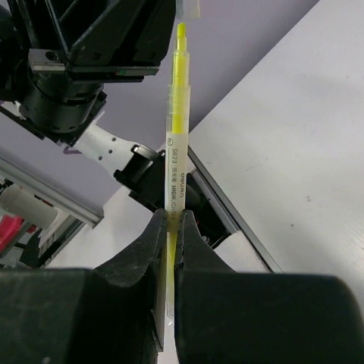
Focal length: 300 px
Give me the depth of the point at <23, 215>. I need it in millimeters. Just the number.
1022
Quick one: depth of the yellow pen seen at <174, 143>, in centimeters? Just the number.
13.0
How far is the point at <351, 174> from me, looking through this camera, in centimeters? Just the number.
35.3
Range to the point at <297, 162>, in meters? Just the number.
0.426
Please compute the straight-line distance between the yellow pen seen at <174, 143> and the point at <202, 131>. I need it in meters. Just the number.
0.562
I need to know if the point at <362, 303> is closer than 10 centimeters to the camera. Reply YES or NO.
NO
